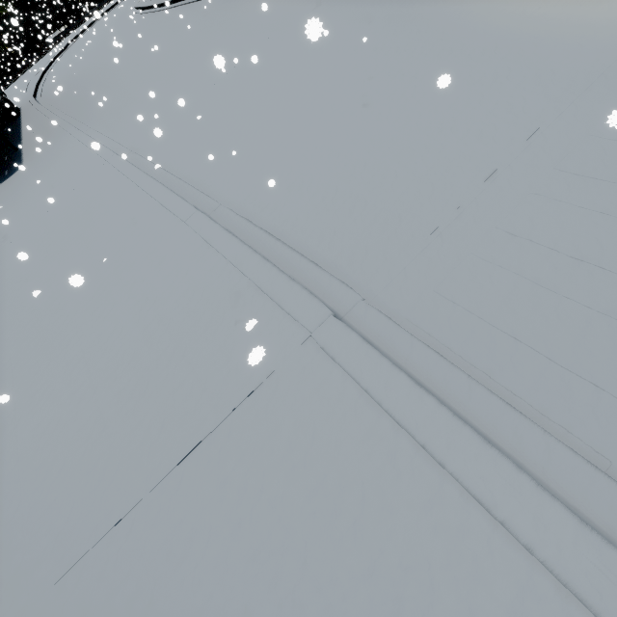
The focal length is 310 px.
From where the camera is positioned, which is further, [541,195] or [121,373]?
[121,373]

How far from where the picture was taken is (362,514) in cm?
238

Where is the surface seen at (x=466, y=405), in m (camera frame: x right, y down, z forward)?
(1.36, 0.83, 2.65)

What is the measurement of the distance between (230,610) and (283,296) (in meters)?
2.83

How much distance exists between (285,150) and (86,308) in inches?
182

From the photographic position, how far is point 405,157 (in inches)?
183

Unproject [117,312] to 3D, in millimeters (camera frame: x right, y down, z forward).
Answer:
(-3024, 69, 4875)

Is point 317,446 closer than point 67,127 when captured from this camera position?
Yes

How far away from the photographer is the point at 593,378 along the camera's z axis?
8.15 ft

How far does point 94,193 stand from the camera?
791 cm

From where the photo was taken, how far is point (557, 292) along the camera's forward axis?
292cm

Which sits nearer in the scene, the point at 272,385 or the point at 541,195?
the point at 272,385

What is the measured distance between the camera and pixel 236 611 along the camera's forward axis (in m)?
2.36

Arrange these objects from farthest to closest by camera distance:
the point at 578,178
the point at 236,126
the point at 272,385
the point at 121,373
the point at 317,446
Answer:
the point at 236,126, the point at 121,373, the point at 578,178, the point at 272,385, the point at 317,446

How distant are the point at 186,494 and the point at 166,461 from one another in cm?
44

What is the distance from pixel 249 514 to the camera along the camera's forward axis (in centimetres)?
267

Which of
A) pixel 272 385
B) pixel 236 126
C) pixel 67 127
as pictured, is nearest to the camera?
pixel 272 385

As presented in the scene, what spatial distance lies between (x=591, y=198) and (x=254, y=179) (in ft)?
16.4

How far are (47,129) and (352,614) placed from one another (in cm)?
2020

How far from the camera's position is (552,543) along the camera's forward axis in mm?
1906

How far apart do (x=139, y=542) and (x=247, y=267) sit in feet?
10.3

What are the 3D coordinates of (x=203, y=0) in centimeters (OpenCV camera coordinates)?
(-610, -1797, 1800)

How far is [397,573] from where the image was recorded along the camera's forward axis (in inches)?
83.7
